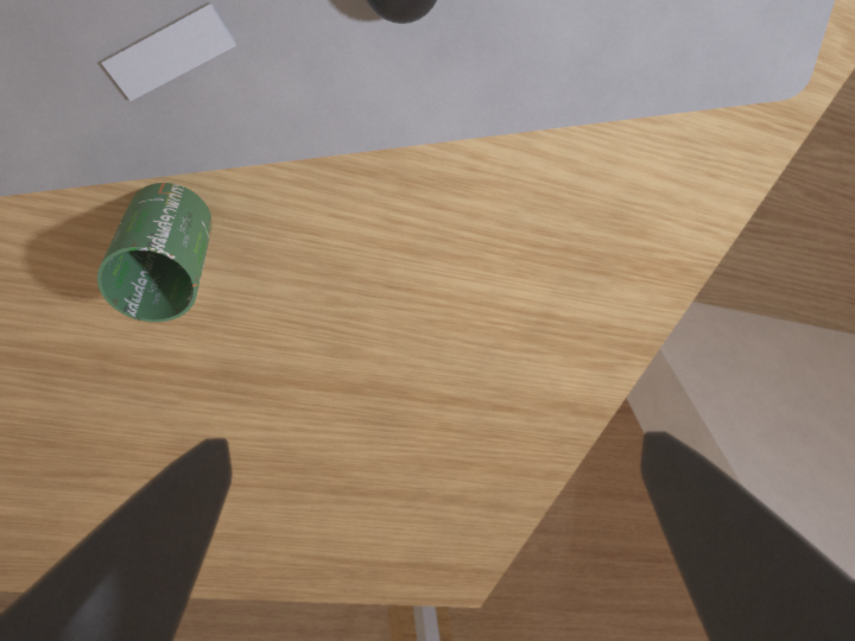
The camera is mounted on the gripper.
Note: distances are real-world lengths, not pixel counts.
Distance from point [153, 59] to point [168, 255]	11cm
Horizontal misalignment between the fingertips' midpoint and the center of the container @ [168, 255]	18cm
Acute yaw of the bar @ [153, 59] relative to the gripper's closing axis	22 deg
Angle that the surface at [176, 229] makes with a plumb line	0 deg
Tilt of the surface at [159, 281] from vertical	0 deg
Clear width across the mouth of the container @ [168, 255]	5cm
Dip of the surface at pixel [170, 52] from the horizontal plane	0 deg
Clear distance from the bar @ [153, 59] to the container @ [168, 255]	5cm
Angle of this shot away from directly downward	40 deg
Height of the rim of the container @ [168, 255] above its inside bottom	7cm
